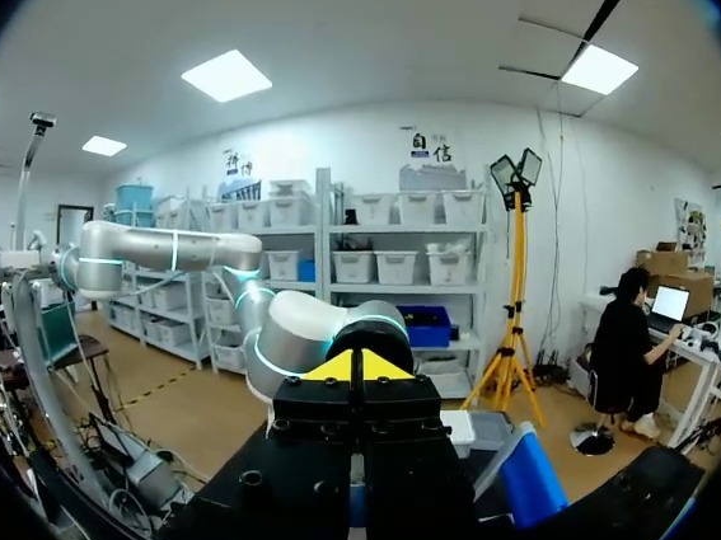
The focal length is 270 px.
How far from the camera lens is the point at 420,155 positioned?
2.203m

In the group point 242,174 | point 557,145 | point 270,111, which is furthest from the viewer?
point 242,174

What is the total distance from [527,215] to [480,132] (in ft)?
2.866

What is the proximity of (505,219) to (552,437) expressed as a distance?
181.7 cm

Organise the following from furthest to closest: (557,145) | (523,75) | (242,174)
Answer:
(242,174), (557,145), (523,75)

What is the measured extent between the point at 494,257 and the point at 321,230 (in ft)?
4.820

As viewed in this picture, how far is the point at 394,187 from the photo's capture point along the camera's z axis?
2.270 metres

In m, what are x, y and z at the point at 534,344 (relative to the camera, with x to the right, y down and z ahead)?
(1.654, 0.739, 2.101)

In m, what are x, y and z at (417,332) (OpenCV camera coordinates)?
(0.383, 0.421, 1.747)

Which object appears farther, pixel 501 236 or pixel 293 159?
pixel 293 159

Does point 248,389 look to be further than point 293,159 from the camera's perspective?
No

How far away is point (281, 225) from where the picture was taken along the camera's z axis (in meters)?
2.033

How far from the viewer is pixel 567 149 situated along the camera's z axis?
6.212ft

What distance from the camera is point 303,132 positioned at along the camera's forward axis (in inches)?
94.52

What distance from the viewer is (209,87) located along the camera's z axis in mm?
1614

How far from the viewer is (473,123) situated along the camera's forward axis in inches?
81.67

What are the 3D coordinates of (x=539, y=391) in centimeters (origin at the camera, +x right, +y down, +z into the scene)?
(152.6, 107.1, 174.8)

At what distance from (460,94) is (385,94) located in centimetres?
71.4

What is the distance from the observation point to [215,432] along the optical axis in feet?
4.596

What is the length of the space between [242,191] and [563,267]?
130.93 inches

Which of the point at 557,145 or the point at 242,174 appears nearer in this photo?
the point at 557,145

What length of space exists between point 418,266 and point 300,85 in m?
1.872

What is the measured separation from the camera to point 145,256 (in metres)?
0.470
